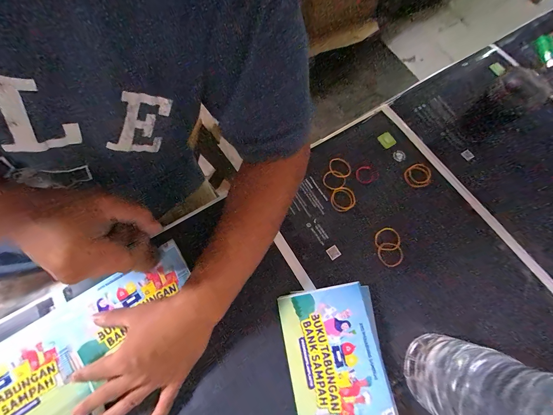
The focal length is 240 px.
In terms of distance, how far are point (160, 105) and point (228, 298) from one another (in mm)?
214

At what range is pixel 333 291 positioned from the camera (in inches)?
12.15

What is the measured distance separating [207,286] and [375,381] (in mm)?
222

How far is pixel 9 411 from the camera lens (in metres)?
0.262

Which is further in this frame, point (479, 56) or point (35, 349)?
point (479, 56)

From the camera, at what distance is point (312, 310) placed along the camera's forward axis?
1.002ft

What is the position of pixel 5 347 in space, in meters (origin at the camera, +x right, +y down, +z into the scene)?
(-0.316, 0.163, 0.279)

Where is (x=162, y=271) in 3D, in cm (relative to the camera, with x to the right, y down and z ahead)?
(-15.2, 8.4, 31.7)

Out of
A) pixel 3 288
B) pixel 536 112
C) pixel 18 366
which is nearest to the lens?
pixel 18 366

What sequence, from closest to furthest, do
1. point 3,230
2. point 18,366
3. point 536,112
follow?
point 3,230
point 18,366
point 536,112

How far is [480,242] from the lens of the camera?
13.81 inches

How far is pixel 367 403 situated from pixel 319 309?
11.1cm

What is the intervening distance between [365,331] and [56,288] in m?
0.446

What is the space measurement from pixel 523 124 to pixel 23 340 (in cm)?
89.0

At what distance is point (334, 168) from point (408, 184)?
4.63 inches

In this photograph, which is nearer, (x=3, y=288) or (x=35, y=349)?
(x=35, y=349)

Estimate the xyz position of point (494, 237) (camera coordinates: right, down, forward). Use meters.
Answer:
(0.315, 0.043, 0.344)

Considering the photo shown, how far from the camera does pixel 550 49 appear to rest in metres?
0.429

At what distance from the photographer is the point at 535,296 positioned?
0.320m

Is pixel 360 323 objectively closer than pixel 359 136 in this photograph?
Yes

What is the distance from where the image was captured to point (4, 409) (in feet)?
0.860

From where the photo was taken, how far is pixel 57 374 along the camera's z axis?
276mm

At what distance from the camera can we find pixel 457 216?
35.6 cm
